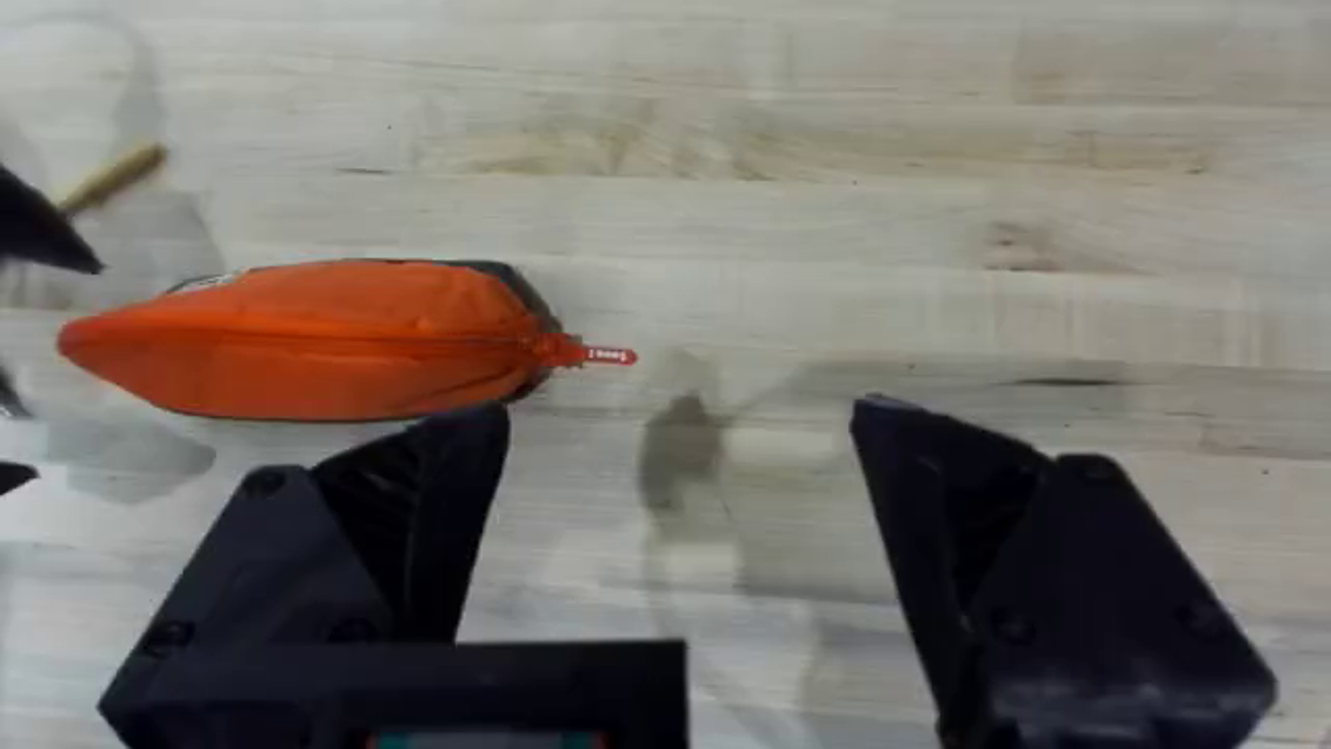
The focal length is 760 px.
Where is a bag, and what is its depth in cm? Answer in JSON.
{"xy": [344, 340], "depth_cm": 34.0}
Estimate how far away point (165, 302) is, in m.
0.34
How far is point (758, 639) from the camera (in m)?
0.40
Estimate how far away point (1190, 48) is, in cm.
40.3
